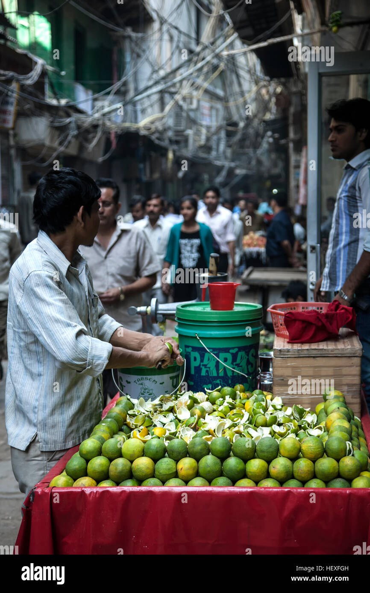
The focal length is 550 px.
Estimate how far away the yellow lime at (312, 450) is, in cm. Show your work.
Edges: (312, 436), (312, 461)
Actual size ~ 9.3 cm
Size in the image = 461 - 436 = 25 px
Depth = focal length * actual size / size in the image = 550 * 9.3 / 25 = 204.6 cm
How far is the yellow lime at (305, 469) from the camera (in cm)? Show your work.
Edges: (303, 457), (303, 483)
Actual size ~ 9.0 cm
Size in the image = 483 - 457 = 26 px
Depth = focal length * actual size / size in the image = 550 * 9.0 / 26 = 190.4 cm
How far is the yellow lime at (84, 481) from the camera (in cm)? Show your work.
Edges: (72, 485), (96, 484)
Actual size ~ 8.4 cm
Size in the image = sqrt((96 - 72)**2 + (485 - 484)**2) = 24 px
Depth = focal length * actual size / size in the image = 550 * 8.4 / 24 = 192.5 cm
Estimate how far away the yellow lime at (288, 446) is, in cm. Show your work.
Edges: (289, 436), (289, 459)
Actual size ~ 8.5 cm
Size in the image = 459 - 436 = 23 px
Depth = focal length * actual size / size in the image = 550 * 8.5 / 23 = 203.3 cm
